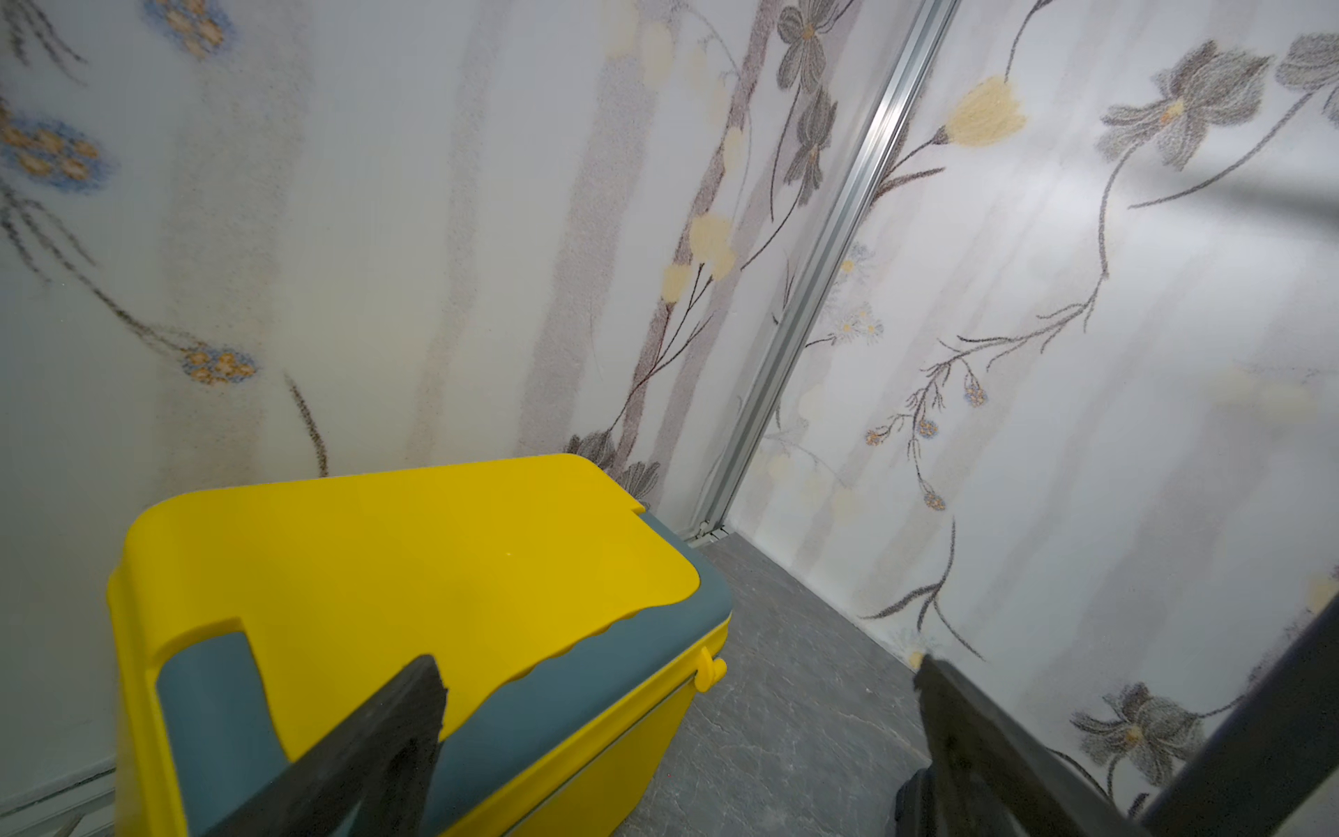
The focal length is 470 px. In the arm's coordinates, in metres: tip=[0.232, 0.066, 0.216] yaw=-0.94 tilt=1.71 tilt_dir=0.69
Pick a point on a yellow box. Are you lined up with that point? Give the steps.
Yellow box: pixel (406, 573)
Where the gripper would land, going straight down: below the image
Error right in the image ≈ -0.080 m
Error up in the image ≈ 0.068 m
Image right, in the arm's axes = (cos(yaw), sin(yaw)) = (cos(-0.94), sin(-0.94)) = (0.590, -0.808)
Image up, in the arm's axes = (-sin(yaw), cos(yaw)) = (0.808, 0.590)
Move = error right · image right + error up · image up = -0.080 · (0.590, -0.808) + 0.068 · (0.808, 0.590) = (0.008, 0.105) m
New position = tip + move = (0.232, 0.066) + (0.008, 0.105) = (0.240, 0.171) m
Distance to move = √(0.008² + 0.105²) = 0.105 m
Lined up (within 0.02 m)? 0.105 ≥ 0.02, so no
